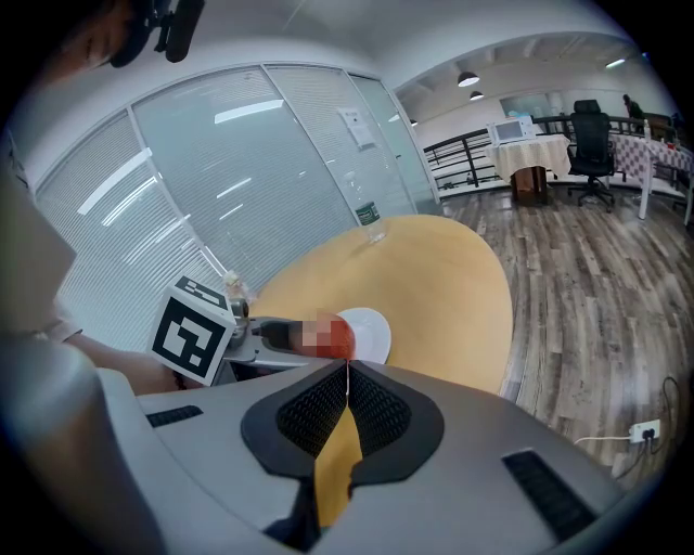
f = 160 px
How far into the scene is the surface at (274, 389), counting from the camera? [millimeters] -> The surface at (274, 389) sits about 60 mm away.
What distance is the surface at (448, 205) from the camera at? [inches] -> It's 89.5 in away.
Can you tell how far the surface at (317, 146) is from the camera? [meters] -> Looks like 1.091 m.
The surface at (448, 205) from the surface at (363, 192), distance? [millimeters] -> The distance is about 2559 mm.
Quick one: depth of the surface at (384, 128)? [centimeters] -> Depth: 159.0 cm.
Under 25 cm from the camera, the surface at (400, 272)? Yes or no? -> No
